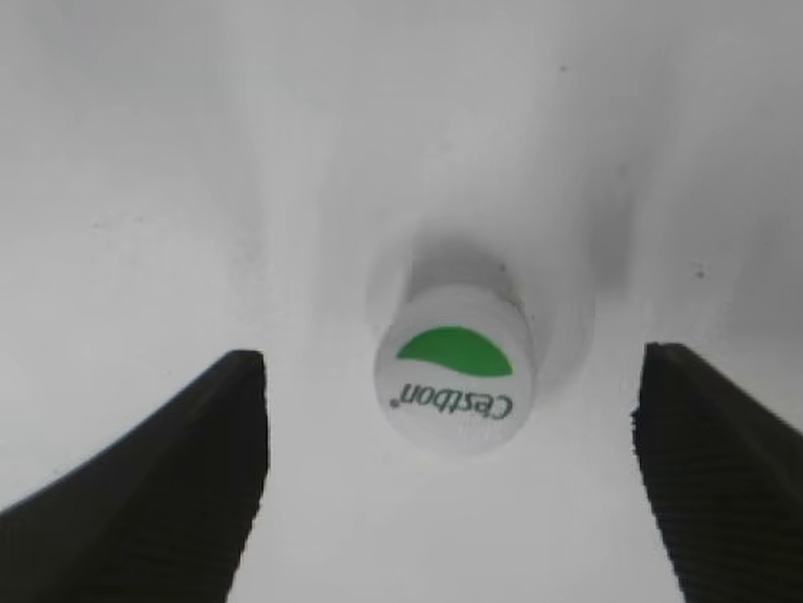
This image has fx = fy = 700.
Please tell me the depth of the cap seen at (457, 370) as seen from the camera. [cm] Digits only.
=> 12.7
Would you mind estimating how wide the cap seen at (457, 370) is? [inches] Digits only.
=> 1.1
